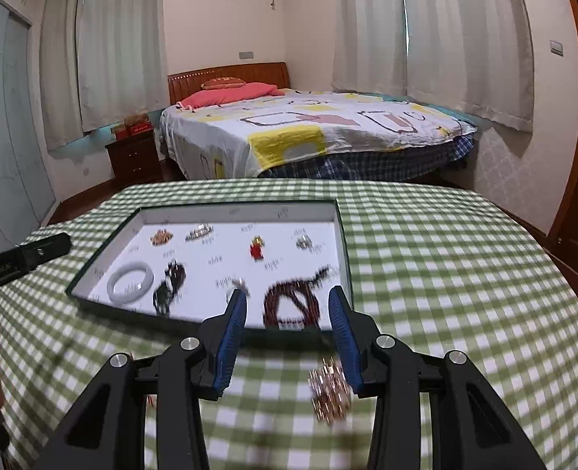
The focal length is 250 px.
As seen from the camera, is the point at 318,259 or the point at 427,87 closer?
the point at 318,259

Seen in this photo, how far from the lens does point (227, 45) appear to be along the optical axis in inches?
81.10

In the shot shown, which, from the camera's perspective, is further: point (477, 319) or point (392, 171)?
point (392, 171)

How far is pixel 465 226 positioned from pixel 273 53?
2.969 m

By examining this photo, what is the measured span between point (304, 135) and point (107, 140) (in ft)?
7.498

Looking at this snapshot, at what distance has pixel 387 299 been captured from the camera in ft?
0.779

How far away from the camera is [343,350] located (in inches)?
3.37

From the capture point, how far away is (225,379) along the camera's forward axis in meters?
0.069

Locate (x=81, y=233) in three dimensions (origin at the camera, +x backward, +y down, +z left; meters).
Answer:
(-0.387, -0.002, 0.432)

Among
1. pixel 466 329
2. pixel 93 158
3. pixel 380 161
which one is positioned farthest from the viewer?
pixel 93 158

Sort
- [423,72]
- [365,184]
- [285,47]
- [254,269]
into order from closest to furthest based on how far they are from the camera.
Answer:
1. [254,269]
2. [365,184]
3. [423,72]
4. [285,47]

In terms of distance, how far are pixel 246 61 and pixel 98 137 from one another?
1.786 m

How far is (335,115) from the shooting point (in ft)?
2.700

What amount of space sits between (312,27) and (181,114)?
168.5 cm

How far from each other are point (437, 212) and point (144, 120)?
2.311m

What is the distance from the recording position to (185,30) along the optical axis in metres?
1.736

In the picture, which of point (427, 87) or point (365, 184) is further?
point (427, 87)

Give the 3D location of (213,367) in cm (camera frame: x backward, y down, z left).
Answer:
(-6.9, 4.2, 2.4)

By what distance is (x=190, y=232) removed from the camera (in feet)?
1.161

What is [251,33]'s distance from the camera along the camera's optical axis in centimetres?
210.9

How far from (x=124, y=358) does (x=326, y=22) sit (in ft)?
8.912

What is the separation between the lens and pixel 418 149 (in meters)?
0.889

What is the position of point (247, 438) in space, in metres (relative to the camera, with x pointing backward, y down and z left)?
(-0.134, 0.147, 0.030)
